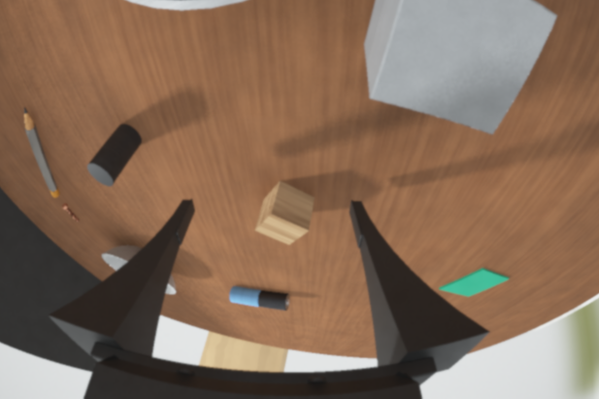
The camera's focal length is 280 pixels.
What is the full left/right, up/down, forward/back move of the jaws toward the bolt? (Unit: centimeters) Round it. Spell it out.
left by twenty-seven centimetres, then down by nine centimetres, then forward by nine centimetres
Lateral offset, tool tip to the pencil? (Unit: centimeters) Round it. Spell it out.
left by twenty-two centimetres
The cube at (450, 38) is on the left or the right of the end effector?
right
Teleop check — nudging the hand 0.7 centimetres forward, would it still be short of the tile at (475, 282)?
yes
